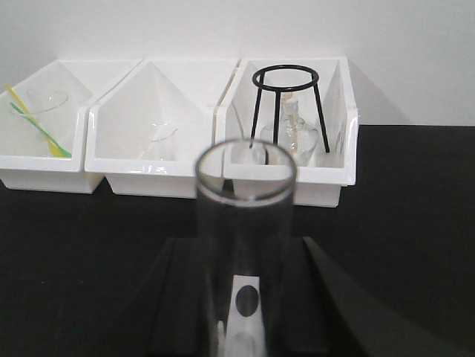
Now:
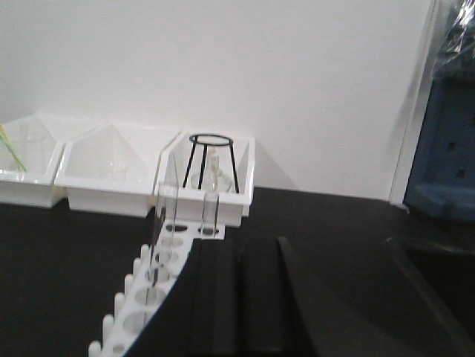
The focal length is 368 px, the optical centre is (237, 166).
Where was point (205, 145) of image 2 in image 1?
[278, 91]
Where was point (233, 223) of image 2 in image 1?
[327, 204]
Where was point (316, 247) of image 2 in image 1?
[461, 237]
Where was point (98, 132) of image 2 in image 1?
[132, 79]
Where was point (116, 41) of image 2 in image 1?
out of view
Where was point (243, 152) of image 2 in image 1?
[330, 78]
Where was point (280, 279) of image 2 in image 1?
on the gripper
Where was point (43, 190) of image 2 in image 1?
[75, 175]
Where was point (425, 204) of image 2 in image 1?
out of view
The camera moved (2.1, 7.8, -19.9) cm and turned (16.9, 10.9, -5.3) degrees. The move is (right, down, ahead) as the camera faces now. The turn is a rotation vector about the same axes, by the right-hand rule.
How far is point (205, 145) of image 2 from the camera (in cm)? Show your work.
In image 1: (278, 91)
Lens distortion: small
Corrected for the turn = (278, 91) rotated by (-16.9, -10.9, 5.3) degrees = (209, 202)
Parallax in y = 202 - 145 = 57 px
Pixels from centre = 202 - 166 = 36 px
Depth = (focal length · move down - pixels from centre · move ahead) / parallax = (368 · 7.8 - 36 · (-19.9)) / 57 = (2870.4 - (-716.4)) / 57 = 3586.8 / 57 = 62.9 cm
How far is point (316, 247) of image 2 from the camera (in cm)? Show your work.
In image 1: (461, 237)
Lens distortion: small
Corrected for the turn = (461, 237) rotated by (-16.9, -10.9, 5.3) degrees = (380, 366)
Parallax in y = 366 - 247 = 119 px
Pixels from centre = 366 - 166 = 200 px
Depth = (focal length · move down - pixels from centre · move ahead) / parallax = (368 · 7.8 - 200 · (-19.9)) / 119 = (2870.4 - (-3980)) / 119 = 6850.4 / 119 = 57.6 cm
